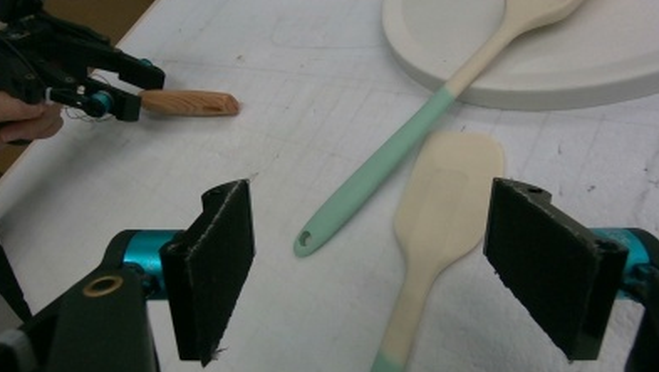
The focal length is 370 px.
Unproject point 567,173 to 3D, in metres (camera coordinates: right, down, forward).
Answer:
(0.092, -0.005, 0.140)

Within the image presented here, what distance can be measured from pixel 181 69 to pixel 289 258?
0.276m

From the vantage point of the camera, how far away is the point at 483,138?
0.538 ft

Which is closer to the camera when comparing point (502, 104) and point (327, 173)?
point (502, 104)

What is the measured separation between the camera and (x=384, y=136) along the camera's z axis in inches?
7.63

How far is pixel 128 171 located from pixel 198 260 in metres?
0.288

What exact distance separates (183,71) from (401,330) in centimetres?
33.3

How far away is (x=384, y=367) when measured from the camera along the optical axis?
134 mm

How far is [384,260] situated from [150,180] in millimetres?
214

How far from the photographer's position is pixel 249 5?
1.223ft

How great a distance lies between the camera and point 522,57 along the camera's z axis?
16.4cm

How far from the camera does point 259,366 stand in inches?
6.31

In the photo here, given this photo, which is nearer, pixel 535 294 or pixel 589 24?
pixel 535 294

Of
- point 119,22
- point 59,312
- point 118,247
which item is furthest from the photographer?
point 119,22

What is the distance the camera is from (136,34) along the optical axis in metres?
0.507

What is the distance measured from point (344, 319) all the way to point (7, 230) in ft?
1.325

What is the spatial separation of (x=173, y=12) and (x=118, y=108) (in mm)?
259

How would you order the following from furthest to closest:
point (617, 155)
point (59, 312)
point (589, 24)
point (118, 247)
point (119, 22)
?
point (119, 22)
point (589, 24)
point (617, 155)
point (118, 247)
point (59, 312)

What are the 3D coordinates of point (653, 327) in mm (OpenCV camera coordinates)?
(53, 23, 59)

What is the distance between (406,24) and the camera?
0.710 feet

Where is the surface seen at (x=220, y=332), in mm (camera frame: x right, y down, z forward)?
(-23, 32, 78)

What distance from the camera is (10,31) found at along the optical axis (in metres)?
0.274
